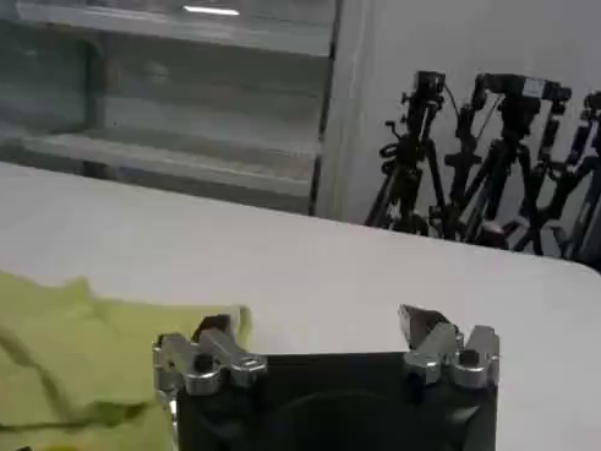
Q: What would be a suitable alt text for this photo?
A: A robot gripper faces a white table with a yellow-green cloth on it and black tripods behind.
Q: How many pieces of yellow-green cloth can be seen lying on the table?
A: One piece of yellow-green cloth is visible.
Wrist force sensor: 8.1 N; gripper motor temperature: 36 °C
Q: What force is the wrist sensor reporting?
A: 8.1 N
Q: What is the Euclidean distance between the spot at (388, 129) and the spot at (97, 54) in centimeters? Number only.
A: 110
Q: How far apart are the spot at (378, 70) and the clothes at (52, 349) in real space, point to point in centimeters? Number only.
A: 145
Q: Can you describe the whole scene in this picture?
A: A gripper with a black body and metal linkages points across a white tabletop, where a crumpled yellow-green cloth lies on the left. Behind the table are pale shelves on the left and a group of black tripods against a light wall on the right.
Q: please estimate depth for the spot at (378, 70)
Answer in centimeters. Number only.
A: 149
